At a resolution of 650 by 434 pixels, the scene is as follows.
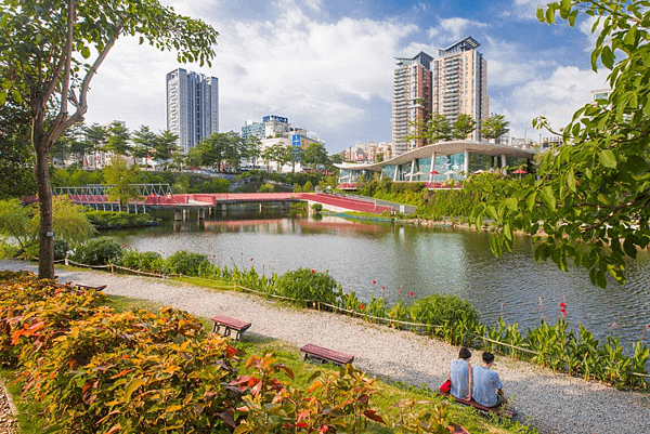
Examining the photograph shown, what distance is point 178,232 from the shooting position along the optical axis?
1133 inches

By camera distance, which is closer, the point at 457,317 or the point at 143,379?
the point at 143,379

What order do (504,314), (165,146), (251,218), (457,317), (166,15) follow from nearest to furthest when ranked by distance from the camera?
(166,15)
(457,317)
(504,314)
(251,218)
(165,146)

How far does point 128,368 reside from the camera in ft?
8.07

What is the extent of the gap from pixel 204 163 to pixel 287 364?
69135mm

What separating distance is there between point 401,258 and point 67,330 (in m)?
15.9

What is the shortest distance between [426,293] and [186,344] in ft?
34.1

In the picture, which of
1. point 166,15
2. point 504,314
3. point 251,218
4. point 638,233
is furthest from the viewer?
point 251,218

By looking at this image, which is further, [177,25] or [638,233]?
[177,25]

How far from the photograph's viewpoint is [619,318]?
9.57 m

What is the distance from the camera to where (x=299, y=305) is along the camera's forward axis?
9.13 meters

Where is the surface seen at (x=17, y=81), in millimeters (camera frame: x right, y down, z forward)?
(-4616, -2035, 5594)

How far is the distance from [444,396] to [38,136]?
7.06m

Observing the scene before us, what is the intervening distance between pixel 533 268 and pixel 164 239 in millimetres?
21334

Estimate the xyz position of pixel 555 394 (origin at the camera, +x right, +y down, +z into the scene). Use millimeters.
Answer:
(3267, 2521, 5281)

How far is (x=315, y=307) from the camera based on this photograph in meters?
9.12

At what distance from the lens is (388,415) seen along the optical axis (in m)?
3.91

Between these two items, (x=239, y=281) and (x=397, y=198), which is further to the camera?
(x=397, y=198)

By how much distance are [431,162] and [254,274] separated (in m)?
39.5

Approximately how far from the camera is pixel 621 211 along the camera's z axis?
2.11 m

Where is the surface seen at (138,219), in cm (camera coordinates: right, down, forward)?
(-1616, 19, 3219)

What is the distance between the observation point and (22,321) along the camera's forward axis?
3.57 metres

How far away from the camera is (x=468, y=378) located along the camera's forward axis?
466 cm
